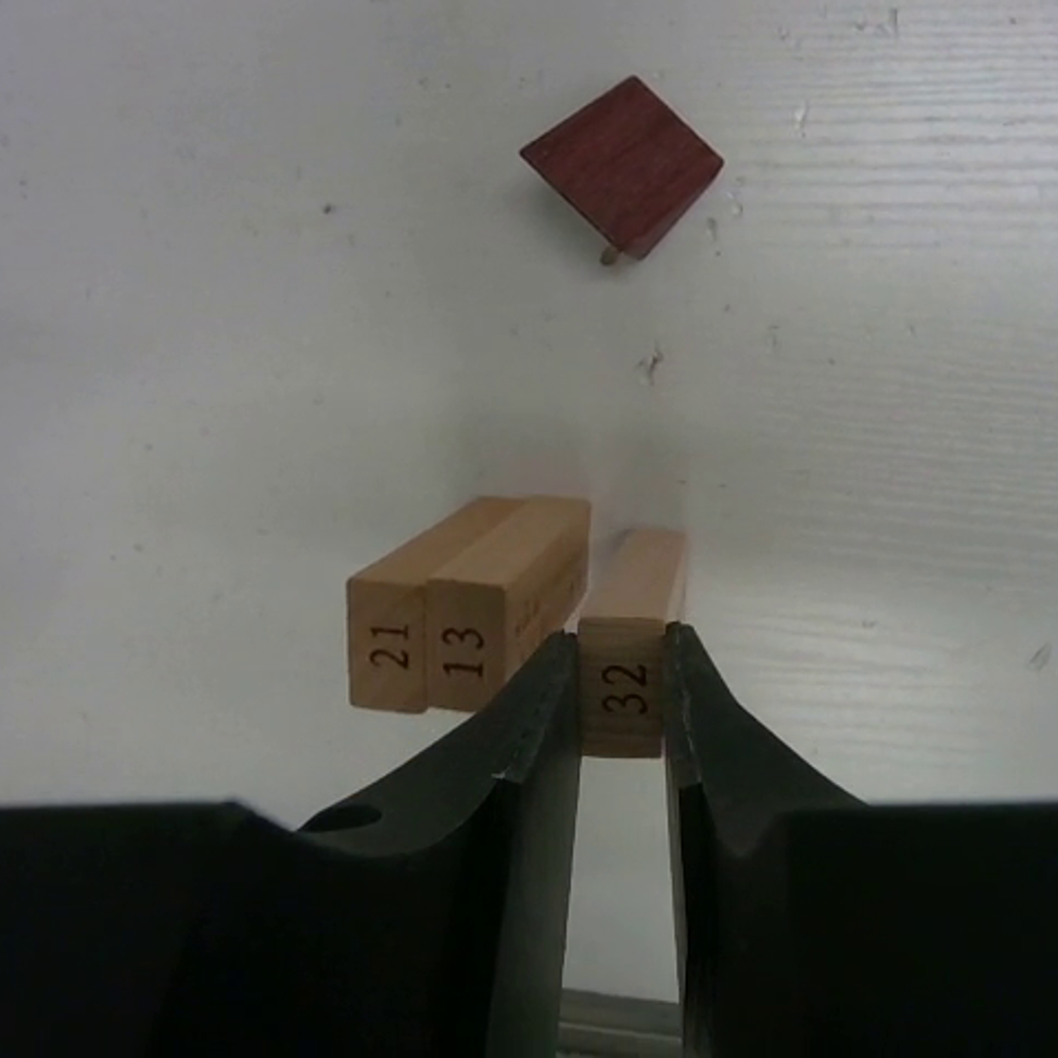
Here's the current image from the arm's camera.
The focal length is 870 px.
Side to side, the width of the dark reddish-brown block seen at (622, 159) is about 3 cm.
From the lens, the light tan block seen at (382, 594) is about 15 cm away.
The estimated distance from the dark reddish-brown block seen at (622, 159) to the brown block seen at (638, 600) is 10 cm.
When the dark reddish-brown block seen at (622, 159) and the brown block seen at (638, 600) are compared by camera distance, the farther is the dark reddish-brown block.
